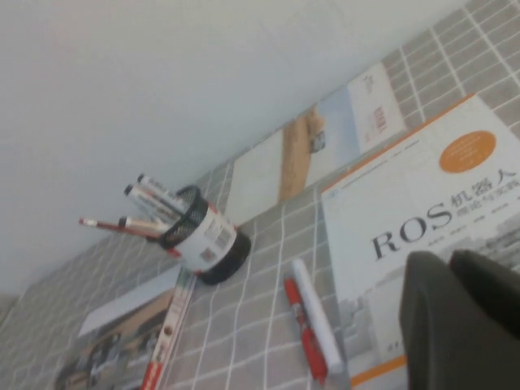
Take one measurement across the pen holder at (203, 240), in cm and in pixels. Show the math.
Real size ≈ 7.6 cm
Opposite edges: (178, 260), (222, 215)
Apparent size = √((222 − 178)² + (260 − 215)²) = 63 px
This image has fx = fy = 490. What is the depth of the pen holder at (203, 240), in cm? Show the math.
Depth = focal length × real size ÷ apparent size = 490 × 7.6 ÷ 63 = 59.1 cm
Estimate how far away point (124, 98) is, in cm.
82.3
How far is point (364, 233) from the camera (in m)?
0.448
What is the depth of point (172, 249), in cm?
58.0
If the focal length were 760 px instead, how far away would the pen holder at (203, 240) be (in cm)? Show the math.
Depth = focal length × real size ÷ apparent size = 760 × 7.6 ÷ 63 = 91.7 cm
